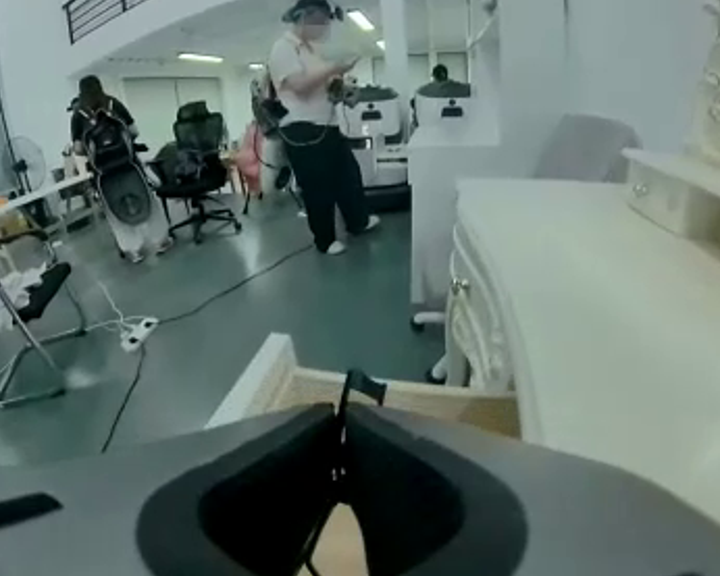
**Depth of the spot at 456,379 from the viewer in centimetres? Answer in a sentence.**
The spot at 456,379 sits about 86 cm away.

**i need the depth for the spot at 50,283
Use centimetres. Tell me briefly.**
Maybe 104 cm.

**Order the open wooden drawer at pixel 269,389 and the spot at 78,379 by distance to the camera: which is closest? Tell me briefly.**
the open wooden drawer at pixel 269,389

